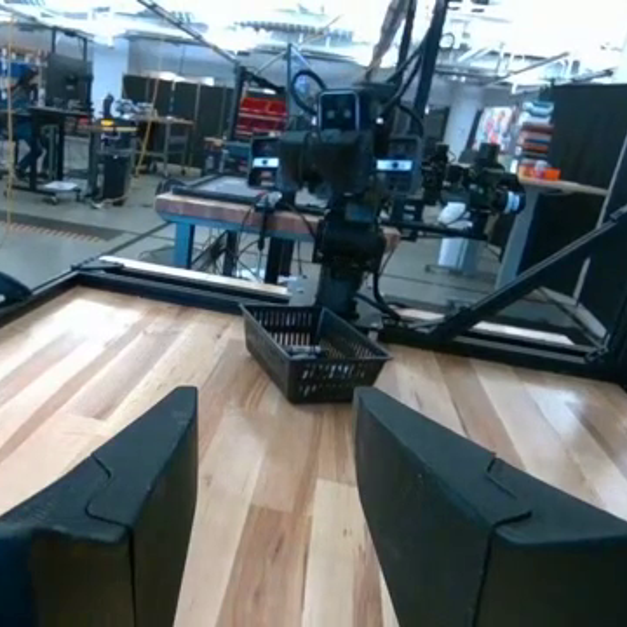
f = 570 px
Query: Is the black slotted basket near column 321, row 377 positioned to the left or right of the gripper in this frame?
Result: right
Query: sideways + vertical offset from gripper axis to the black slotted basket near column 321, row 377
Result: right 7.6 centimetres, down 18.3 centimetres
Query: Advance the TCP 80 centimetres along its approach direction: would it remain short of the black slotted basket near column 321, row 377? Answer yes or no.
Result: no
